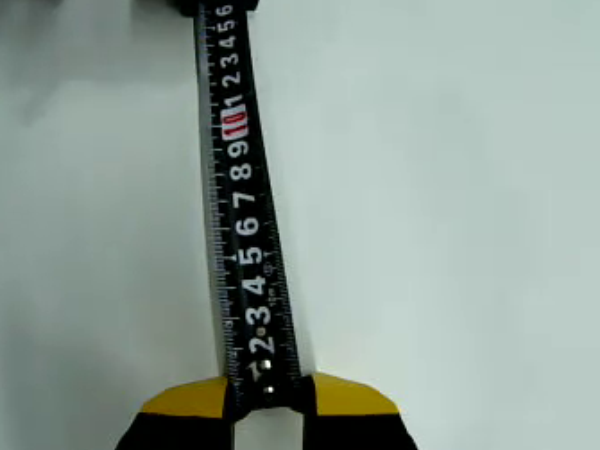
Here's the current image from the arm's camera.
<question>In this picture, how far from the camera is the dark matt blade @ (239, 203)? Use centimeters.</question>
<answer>Estimated at 12.2 cm.</answer>
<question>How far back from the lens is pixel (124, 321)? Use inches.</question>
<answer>Somewhere near 5.1 in.</answer>
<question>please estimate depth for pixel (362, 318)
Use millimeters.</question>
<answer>Maybe 140 mm.</answer>
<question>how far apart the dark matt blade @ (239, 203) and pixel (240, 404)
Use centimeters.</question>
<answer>Close to 6.5 cm.</answer>
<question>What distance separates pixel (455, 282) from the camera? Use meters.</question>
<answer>Approximately 0.146 m.</answer>
